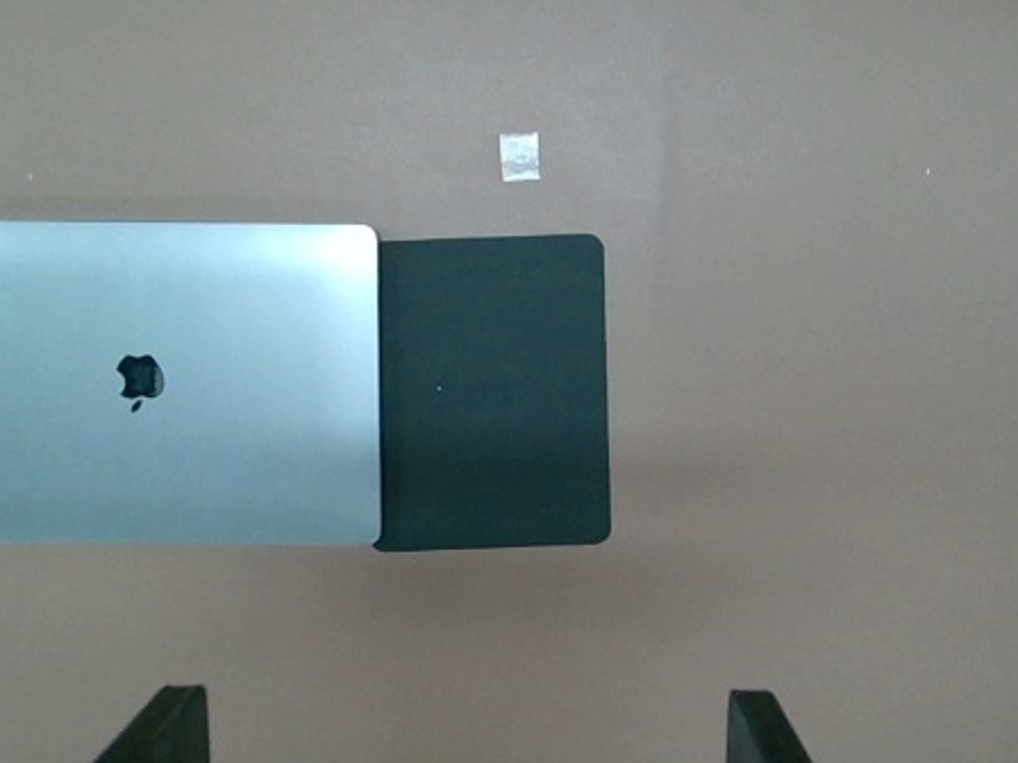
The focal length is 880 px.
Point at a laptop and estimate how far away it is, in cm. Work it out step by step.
Position in the image: (126, 380)
Opposite edges: (140, 540), (143, 222)
Apparent span = √((143 − 140)² + (540 − 222)²) = 318 px
True span ≈ 20.7 cm
Depth = focal length × true span / apparent span = 880 × 20.7 / 318 = 57.3 cm
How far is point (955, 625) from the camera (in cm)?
60.7
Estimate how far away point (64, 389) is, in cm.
56.5
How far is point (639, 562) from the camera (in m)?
0.599
